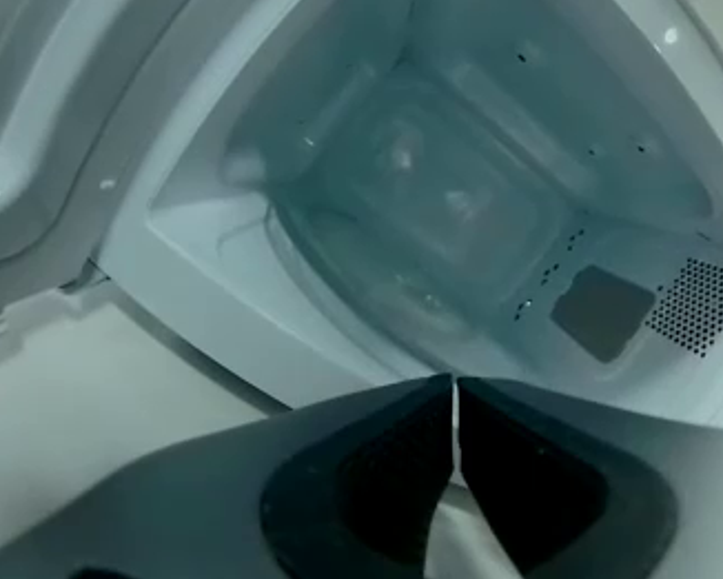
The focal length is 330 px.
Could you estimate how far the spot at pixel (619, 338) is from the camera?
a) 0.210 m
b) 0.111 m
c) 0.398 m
a
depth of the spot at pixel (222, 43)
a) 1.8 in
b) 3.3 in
b
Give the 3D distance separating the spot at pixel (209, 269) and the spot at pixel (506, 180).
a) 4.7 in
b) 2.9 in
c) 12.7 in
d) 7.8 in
c
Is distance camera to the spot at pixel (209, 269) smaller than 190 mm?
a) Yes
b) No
a
